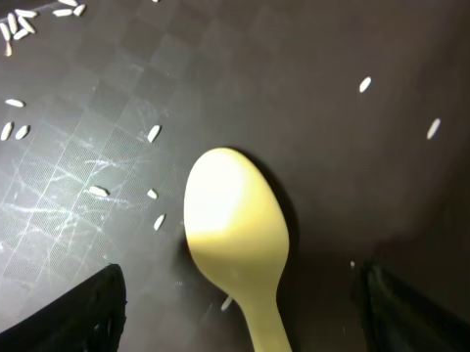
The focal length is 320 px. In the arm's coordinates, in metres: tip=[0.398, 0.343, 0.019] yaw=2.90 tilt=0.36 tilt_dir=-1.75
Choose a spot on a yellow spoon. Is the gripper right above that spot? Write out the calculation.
Yellow spoon: pixel (236, 231)
Going straight down, the gripper lands at: (235, 270)
Offset right in the picture: about 0.001 m
Offset up in the picture: about 0.015 m
Picture right, in the arm's axes = (cos(yaw), sin(yaw)) = (cos(2.90), sin(2.90)) = (-0.971, 0.239)
Picture up, in the arm's axes = (-sin(yaw), cos(yaw)) = (-0.239, -0.971)
Move = offset right * picture right + offset up * picture up = 0.001 * (-0.971, 0.239) + 0.015 * (-0.239, -0.971) = (-0.005, -0.014) m
Goal = tip + move = (0.398, 0.343) + (-0.005, -0.014) = (0.393, 0.329) m
Distance to move = sqrt((-0.005)^2 + (-0.014)^2) = 0.015 m
Lined up (within 0.02 m)? 0.015 < 0.02, so yes
